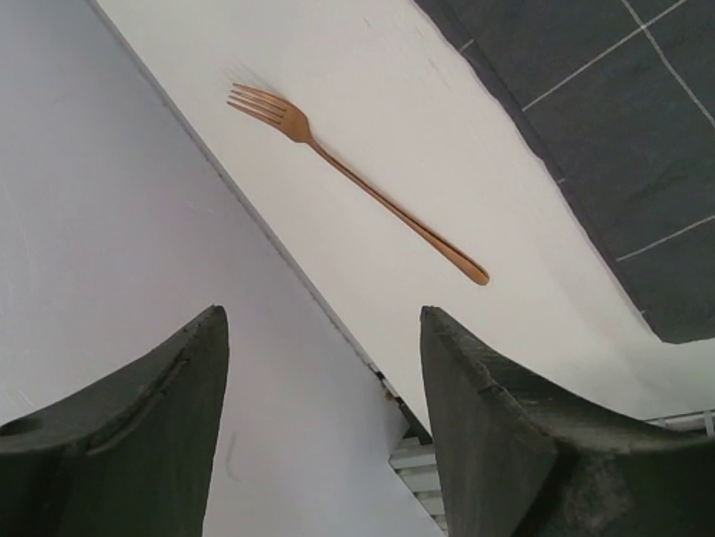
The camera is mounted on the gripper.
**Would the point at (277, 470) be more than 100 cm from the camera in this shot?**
Nope.

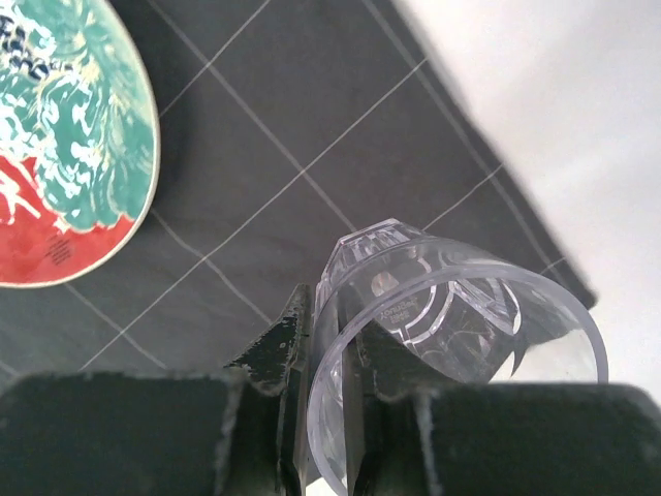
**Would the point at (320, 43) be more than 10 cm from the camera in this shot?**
Yep.

